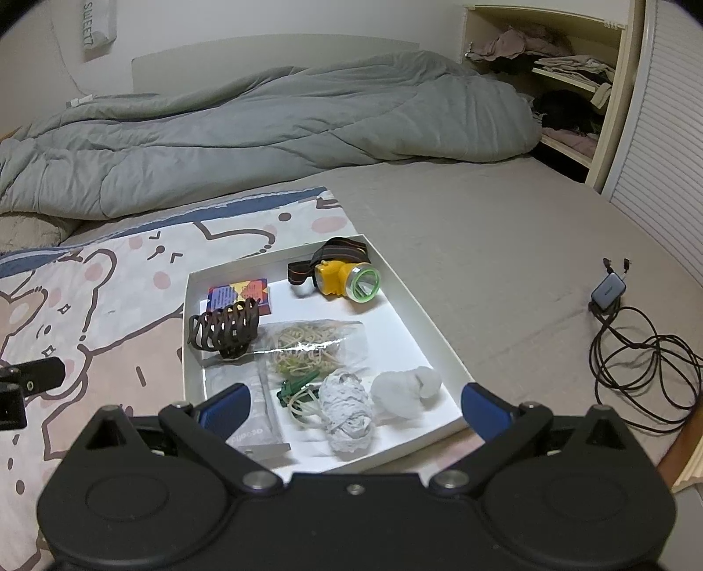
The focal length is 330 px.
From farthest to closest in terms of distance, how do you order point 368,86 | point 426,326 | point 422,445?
point 368,86
point 426,326
point 422,445

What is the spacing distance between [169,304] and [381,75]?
1011 mm

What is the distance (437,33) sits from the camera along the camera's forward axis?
1.045m

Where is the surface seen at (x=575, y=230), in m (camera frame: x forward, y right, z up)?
(0.683, 0.542, 0.195)

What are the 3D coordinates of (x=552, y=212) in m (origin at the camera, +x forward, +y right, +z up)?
(0.739, 0.511, 0.253)

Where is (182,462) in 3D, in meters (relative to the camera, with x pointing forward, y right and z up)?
(0.056, -0.037, -0.032)

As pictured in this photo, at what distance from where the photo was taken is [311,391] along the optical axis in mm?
333

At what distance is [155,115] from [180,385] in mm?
890

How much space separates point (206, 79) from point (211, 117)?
399 millimetres

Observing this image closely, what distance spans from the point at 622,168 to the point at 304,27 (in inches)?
48.40

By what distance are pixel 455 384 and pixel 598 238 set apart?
2.194 ft

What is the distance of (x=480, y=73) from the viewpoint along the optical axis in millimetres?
1142

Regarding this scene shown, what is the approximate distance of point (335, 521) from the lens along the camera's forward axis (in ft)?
0.153

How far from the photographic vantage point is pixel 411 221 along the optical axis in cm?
65.3

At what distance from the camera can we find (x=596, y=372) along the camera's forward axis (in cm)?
39.4

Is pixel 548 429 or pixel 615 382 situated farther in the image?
pixel 615 382

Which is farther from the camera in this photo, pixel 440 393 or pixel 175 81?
pixel 175 81

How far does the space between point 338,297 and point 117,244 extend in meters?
0.459

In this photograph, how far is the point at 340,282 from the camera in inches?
17.38

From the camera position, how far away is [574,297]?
0.512 meters

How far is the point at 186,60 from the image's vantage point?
81.2cm

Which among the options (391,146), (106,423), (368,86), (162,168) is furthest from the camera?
(368,86)

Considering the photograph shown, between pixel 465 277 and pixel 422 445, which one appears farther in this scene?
pixel 465 277
